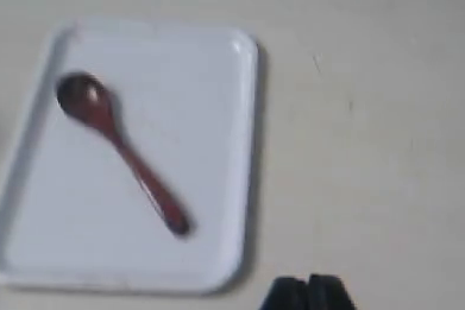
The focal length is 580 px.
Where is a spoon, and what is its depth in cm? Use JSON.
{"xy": [83, 97], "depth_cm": 52.5}
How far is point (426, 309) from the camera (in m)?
0.444
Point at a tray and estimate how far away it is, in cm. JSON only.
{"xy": [73, 225], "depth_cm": 46.6}
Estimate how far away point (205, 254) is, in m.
0.456
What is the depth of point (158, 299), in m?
0.435
